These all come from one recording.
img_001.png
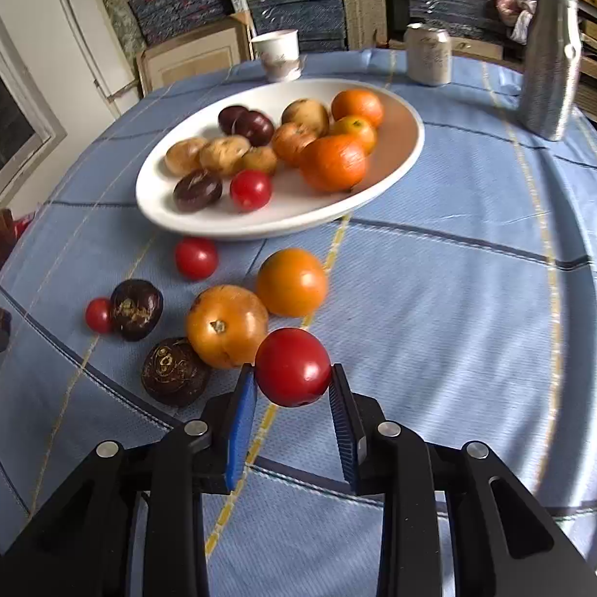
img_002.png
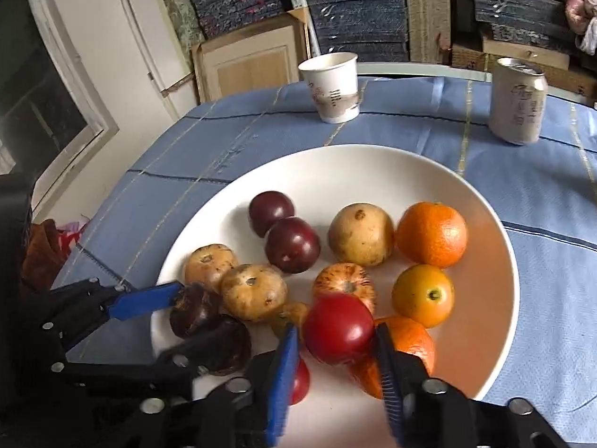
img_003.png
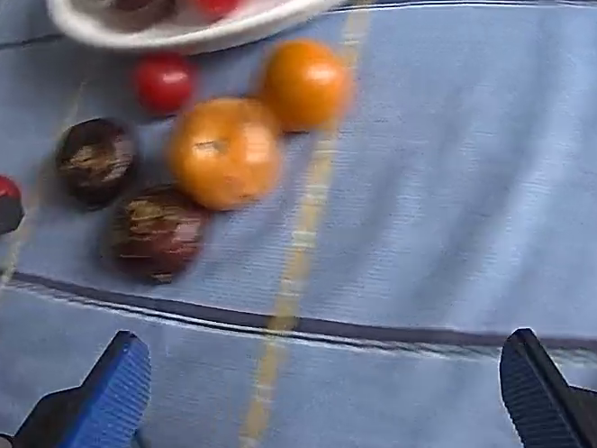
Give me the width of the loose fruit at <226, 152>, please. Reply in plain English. About 45 mm.
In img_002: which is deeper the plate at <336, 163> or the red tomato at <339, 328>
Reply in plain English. Looks like the plate.
